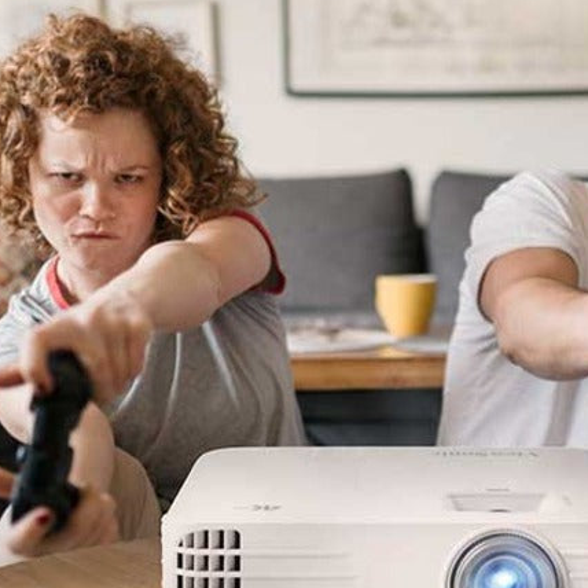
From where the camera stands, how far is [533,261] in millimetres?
1023

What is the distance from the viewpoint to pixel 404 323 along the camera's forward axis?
4.15ft

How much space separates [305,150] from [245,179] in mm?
237

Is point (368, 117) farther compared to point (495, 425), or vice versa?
point (368, 117)

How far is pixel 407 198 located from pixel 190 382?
442mm

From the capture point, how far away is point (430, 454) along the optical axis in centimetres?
87

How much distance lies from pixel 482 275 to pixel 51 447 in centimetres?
44

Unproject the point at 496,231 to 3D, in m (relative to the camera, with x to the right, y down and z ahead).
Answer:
(0.15, -0.05, 1.06)

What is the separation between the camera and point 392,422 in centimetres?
115

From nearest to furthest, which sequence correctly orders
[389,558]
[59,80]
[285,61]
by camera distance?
1. [389,558]
2. [59,80]
3. [285,61]

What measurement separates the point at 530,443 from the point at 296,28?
0.38 meters

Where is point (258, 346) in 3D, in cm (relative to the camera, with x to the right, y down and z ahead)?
(-3, 4, 105)

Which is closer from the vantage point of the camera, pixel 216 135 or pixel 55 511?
pixel 55 511

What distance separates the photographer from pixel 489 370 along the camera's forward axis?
109cm

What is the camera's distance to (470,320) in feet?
3.63

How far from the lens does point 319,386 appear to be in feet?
3.78

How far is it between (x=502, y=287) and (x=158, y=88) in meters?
0.28

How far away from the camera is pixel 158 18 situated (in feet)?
3.69

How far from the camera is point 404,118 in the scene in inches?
54.8

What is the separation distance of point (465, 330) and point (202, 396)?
224 mm

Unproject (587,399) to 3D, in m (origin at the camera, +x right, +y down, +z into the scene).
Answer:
(0.21, 0.07, 1.02)

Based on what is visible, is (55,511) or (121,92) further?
(121,92)

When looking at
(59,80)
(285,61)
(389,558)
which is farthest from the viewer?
(285,61)
